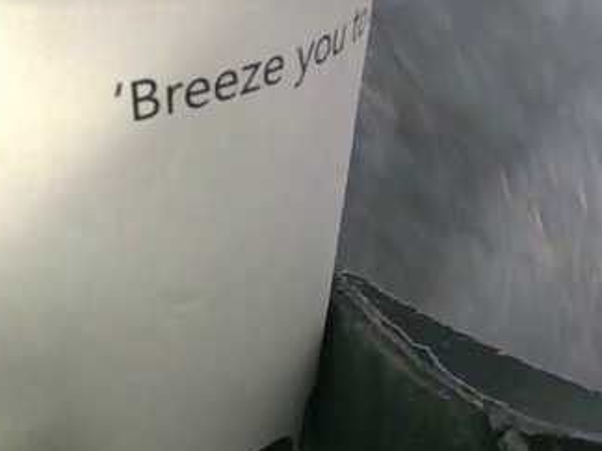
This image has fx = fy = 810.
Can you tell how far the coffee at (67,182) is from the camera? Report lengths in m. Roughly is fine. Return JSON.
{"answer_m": 0.07}
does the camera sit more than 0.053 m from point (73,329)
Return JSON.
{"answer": true}
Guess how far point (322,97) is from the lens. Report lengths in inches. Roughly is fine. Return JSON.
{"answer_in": 3}
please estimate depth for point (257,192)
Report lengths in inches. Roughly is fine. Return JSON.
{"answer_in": 3}
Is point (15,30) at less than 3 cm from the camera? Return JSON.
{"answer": false}
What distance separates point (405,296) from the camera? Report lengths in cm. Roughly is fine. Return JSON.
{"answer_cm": 20}
